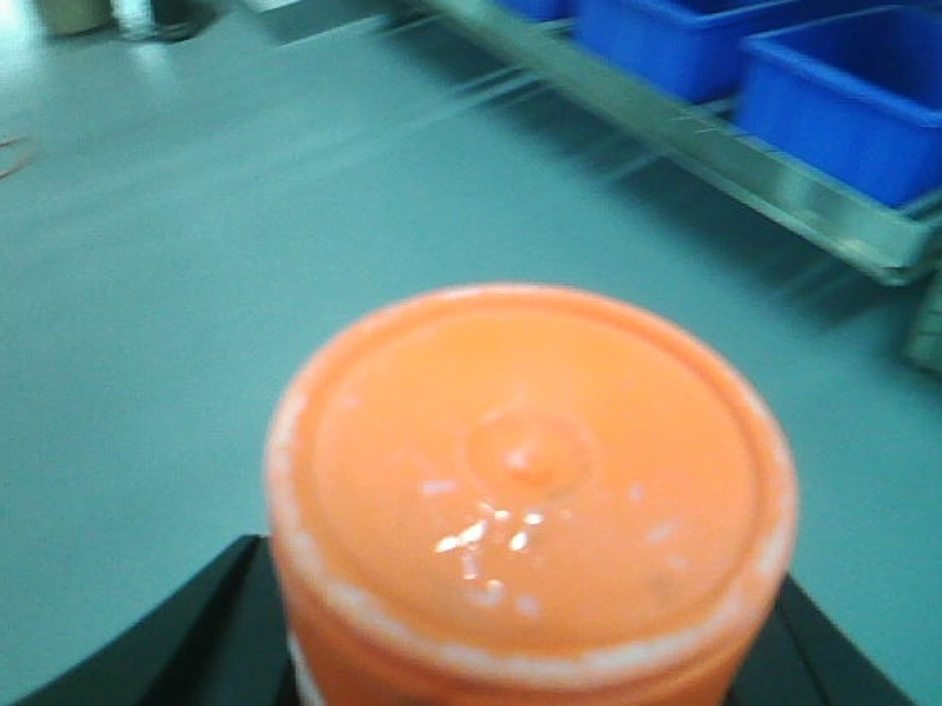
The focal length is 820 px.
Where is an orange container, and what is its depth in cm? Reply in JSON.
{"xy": [530, 488], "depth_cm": 8.3}
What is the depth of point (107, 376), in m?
1.532
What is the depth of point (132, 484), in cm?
136.0
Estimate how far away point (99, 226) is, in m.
1.875
